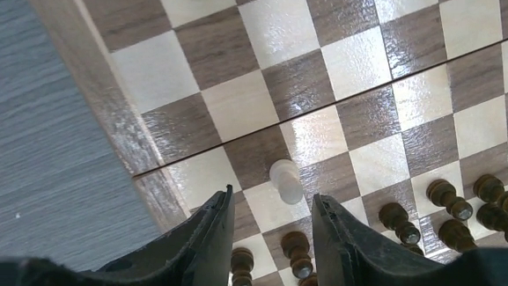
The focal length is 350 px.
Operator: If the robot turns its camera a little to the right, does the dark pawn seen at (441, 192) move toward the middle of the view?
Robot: yes
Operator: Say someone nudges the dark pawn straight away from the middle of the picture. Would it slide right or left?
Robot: right
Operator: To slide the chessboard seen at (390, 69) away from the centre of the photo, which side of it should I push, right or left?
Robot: left
